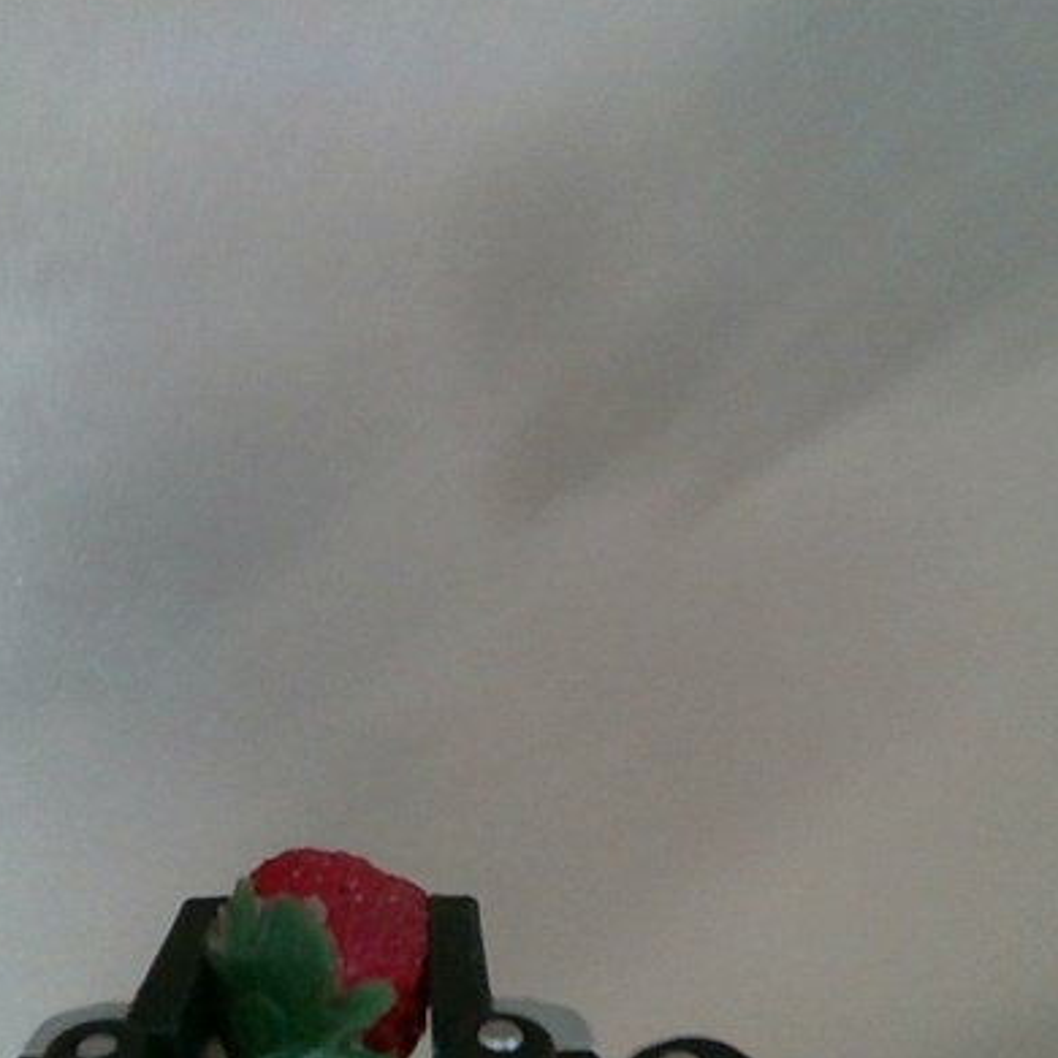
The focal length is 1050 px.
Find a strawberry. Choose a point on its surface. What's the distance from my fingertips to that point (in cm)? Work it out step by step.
Where the fingertips would meet: at (328, 950), depth: about 16.4 cm
Strawberry: at (316, 945), depth: about 12.9 cm
Forward = object depth - fingertip depth = 12.9 - 16.4 = -3.5 cm
Right of the fingertips: about 0.1 cm
Down from the fingertips: about -1.3 cm
Straight-line distance = sqrt(forward^2 + right^2 + down^2) = sqrt((-3.5)^2 + 0.1^2 + (-1.3)^2) = 3.7 cm
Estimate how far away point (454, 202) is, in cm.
20.2
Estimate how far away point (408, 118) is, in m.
0.195
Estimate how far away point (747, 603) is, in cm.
24.3
